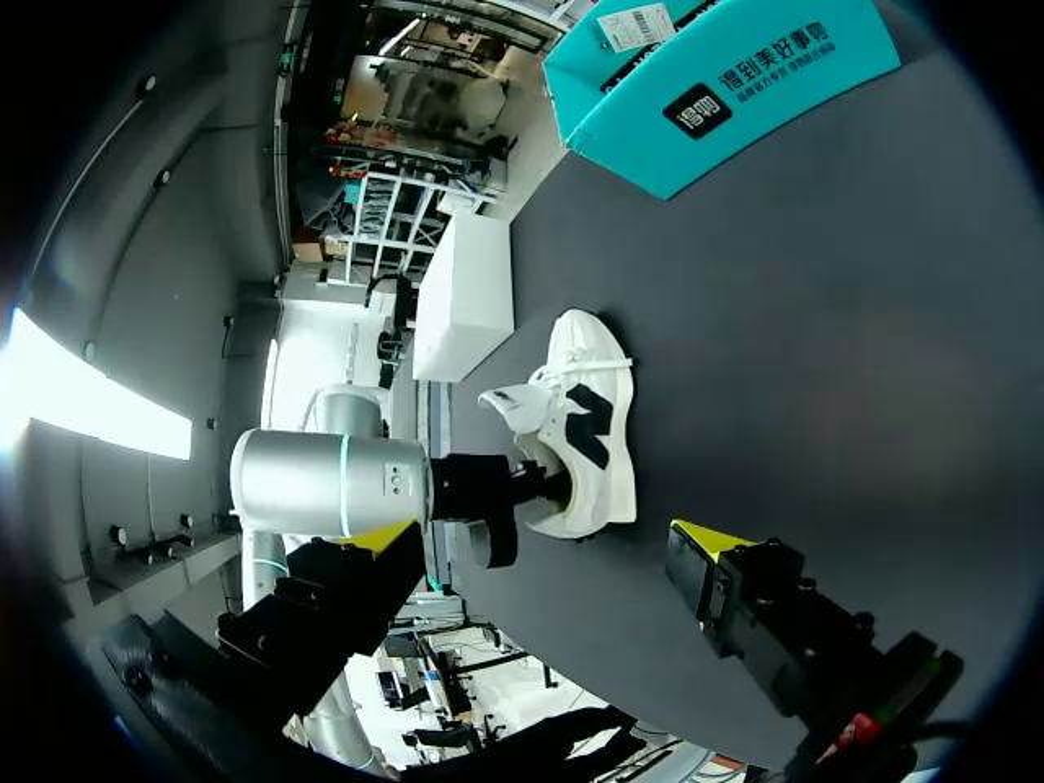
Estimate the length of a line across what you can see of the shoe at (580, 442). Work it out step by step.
Physical size ≈ 21.2 cm
Opposite edges: (546, 359), (612, 520)
Apparent size = √((612 - 546)² + (520 - 359)²) = 174 px
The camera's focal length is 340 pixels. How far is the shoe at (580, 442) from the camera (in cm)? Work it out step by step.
Distance from the camera = focal length · physical size / apparent size = 340 · 21.2 / 174 = 41.4 cm
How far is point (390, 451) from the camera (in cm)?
27.9
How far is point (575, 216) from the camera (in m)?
0.530
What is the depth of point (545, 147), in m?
2.302
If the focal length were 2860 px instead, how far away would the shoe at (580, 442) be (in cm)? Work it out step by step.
Distance from the camera = focal length · physical size / apparent size = 2860 · 21.2 / 174 = 348.5 cm
